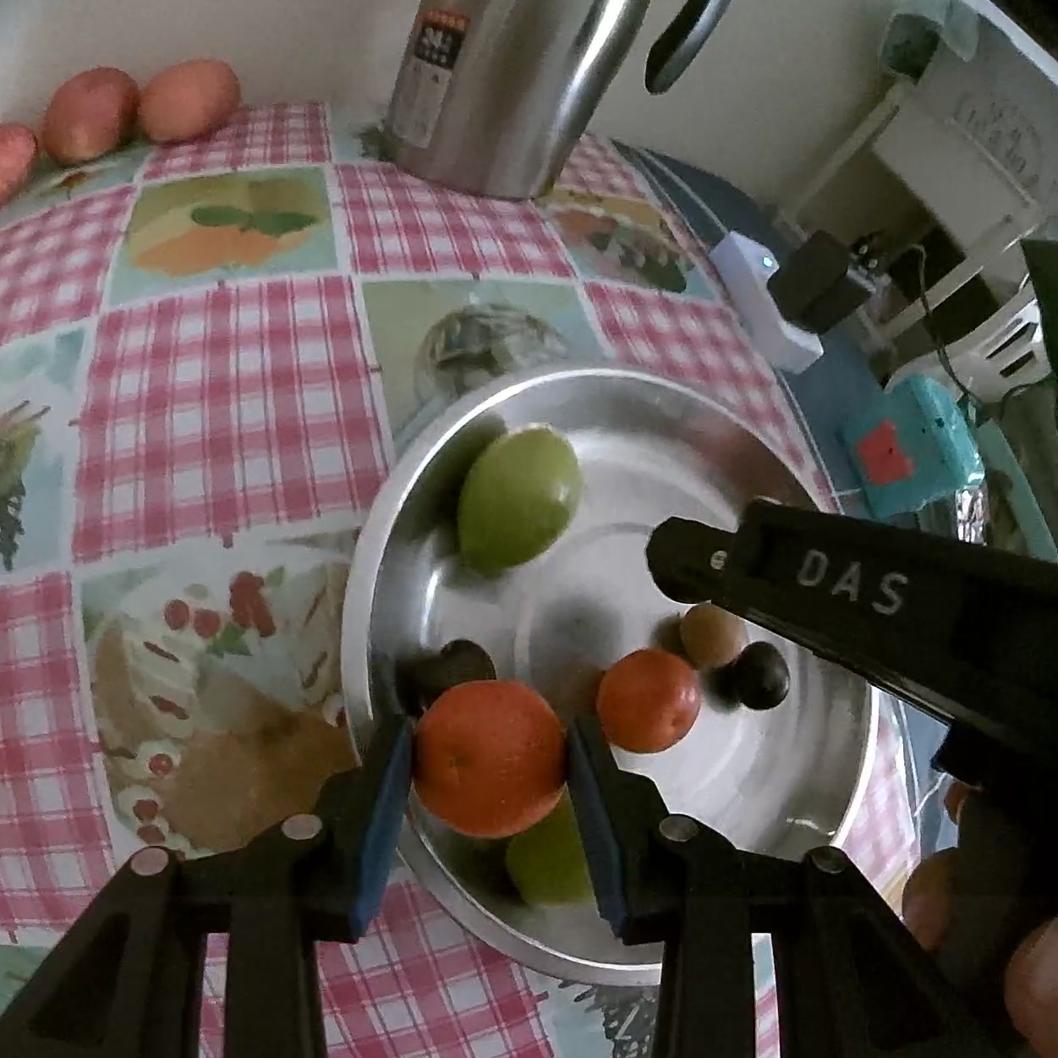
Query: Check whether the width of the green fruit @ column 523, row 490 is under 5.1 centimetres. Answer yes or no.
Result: yes
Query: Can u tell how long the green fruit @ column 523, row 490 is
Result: Somewhere around 5.4 centimetres.
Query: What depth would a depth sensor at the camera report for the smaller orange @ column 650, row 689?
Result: 16.0 centimetres, roughly.
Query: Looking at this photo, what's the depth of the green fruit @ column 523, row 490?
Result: That's 16.2 centimetres.
